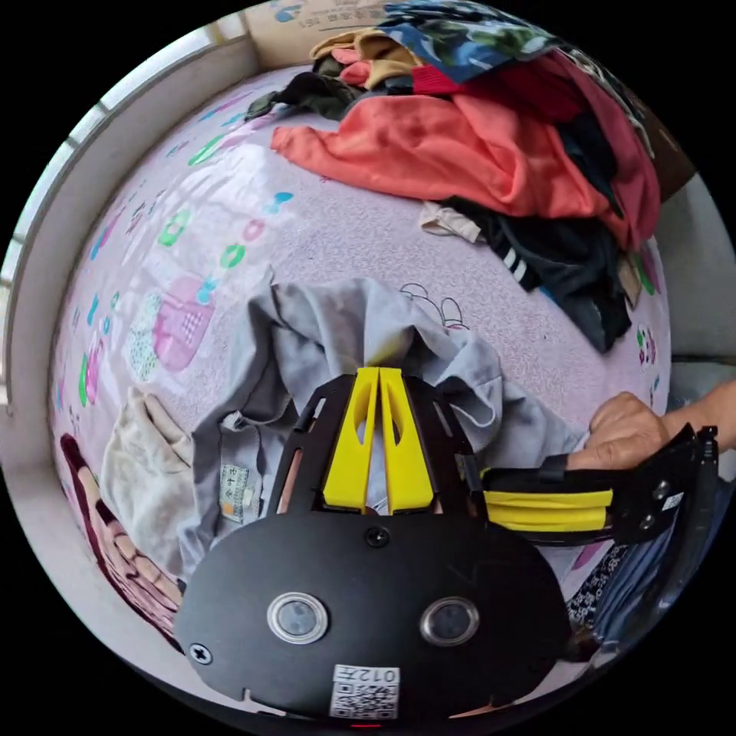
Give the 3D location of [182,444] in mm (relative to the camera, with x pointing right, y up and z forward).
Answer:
(-250, -93, 210)

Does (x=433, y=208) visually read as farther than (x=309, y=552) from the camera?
Yes

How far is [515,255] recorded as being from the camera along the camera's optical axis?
0.216 meters

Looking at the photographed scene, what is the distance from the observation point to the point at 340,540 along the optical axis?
0.046 meters

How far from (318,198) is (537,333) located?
1.138 feet

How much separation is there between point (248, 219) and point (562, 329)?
0.480 meters

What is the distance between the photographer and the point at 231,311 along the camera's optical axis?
0.769ft

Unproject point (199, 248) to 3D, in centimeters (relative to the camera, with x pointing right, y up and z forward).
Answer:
(-27.4, 20.0, 24.3)

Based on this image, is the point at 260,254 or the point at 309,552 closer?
the point at 309,552

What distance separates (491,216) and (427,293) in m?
0.144

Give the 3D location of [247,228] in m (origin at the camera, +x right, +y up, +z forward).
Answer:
(-0.182, 0.213, 0.241)

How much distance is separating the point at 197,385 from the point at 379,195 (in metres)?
0.357

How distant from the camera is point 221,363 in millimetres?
233

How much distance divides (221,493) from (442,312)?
327mm

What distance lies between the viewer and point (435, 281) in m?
0.231

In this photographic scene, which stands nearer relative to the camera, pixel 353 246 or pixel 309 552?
pixel 309 552

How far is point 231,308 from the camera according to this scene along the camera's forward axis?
235mm

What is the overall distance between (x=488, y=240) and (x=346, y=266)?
186 mm

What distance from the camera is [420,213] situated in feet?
0.771

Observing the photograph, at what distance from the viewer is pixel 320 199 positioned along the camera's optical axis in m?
0.240

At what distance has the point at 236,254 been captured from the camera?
0.239 m
